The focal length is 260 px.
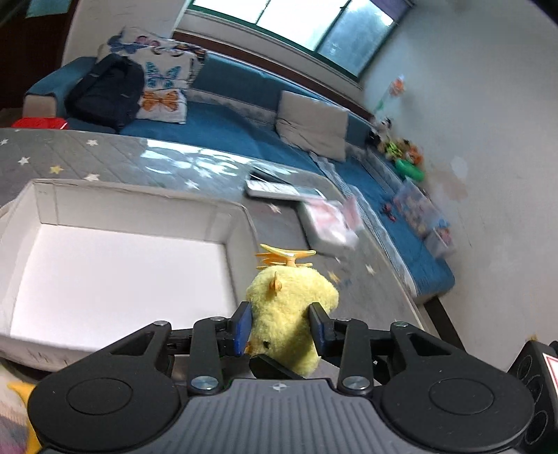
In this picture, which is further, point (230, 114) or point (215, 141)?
point (230, 114)

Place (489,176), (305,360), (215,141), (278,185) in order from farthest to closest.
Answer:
(489,176)
(215,141)
(278,185)
(305,360)

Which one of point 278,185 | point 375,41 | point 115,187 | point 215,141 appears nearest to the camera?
point 115,187

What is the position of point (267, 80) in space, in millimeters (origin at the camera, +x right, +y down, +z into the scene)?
(-93, -1172, 1564)

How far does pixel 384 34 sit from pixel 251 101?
1.999 m

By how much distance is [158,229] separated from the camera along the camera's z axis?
0.994ft

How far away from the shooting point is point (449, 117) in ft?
5.366

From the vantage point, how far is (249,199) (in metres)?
0.469

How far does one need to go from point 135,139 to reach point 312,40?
257.9 centimetres

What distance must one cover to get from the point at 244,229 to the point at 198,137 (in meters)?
1.117

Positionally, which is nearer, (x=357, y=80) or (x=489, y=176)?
(x=489, y=176)

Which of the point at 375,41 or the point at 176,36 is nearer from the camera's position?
the point at 176,36

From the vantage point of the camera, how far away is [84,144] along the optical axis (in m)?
0.350

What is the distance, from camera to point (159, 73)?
1.076 metres

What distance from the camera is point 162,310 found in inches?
9.84

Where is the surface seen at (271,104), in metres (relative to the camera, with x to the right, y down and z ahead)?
(-0.069, -1.038, 1.705)

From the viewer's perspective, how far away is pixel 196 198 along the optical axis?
29.3 cm

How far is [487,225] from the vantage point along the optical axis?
142.9 centimetres

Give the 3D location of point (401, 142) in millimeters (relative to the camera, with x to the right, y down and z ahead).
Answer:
(1077, -929, 2013)

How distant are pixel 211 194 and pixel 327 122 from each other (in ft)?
5.477

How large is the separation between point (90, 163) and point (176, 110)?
1.084 m

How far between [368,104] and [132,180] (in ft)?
9.002

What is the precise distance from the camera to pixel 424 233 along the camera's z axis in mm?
1638
